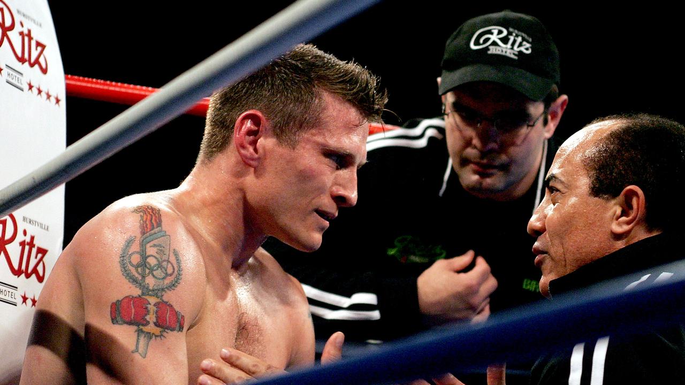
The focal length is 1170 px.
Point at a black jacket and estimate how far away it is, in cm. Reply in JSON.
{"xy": [410, 238], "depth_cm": 201.1}
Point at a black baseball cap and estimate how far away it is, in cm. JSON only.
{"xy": [502, 54], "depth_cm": 193.8}
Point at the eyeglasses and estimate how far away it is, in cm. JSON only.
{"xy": [501, 125], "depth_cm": 192.5}
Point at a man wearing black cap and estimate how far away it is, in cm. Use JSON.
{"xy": [447, 194], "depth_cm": 199.7}
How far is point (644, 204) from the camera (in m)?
1.469
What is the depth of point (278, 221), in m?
1.532
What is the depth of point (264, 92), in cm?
154.7
